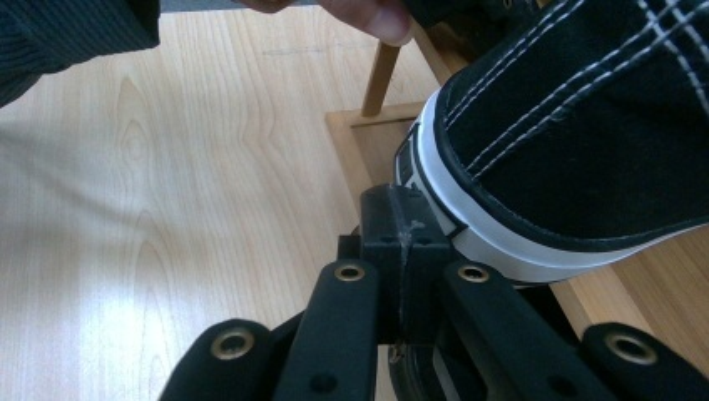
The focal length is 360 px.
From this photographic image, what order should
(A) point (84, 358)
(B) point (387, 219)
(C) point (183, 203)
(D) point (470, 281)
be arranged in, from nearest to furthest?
(D) point (470, 281)
(B) point (387, 219)
(A) point (84, 358)
(C) point (183, 203)

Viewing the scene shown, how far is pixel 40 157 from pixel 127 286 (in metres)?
0.15

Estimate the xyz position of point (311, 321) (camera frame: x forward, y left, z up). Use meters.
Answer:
(0.062, 0.007, -0.021)

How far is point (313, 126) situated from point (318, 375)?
340 mm

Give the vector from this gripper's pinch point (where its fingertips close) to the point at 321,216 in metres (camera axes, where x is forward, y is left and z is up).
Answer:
(0.215, 0.038, -0.008)

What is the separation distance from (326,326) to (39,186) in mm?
350

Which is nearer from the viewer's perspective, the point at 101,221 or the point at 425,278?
the point at 425,278

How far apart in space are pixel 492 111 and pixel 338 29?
1.295ft

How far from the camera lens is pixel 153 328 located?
0.860 feet

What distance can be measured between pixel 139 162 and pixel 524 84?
326 millimetres

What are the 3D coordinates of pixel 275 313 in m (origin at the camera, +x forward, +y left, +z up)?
(0.280, 0.061, -0.088)

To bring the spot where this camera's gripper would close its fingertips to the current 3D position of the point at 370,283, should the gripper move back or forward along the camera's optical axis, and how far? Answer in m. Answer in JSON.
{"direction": "back", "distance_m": 0.040}

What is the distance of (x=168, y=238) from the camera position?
0.29 meters

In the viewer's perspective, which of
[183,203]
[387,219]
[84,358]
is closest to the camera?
[387,219]

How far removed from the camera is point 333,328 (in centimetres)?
6.1

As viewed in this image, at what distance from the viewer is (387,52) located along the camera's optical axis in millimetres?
303

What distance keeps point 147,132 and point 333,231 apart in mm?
198

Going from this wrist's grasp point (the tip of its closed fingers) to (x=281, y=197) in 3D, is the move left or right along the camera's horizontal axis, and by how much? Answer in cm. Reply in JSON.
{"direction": "left", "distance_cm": 7.4}

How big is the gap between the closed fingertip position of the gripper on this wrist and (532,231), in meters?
0.05

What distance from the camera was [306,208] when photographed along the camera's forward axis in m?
0.33

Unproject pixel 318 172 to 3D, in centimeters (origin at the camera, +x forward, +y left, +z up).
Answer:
(34.8, 3.4, 2.6)

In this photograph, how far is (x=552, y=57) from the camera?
9.7 centimetres

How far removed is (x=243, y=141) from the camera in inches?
13.84

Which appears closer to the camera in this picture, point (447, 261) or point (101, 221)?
point (447, 261)

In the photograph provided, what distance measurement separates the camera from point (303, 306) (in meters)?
0.29

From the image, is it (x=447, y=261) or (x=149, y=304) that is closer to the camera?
(x=447, y=261)

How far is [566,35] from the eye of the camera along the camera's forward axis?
0.10m
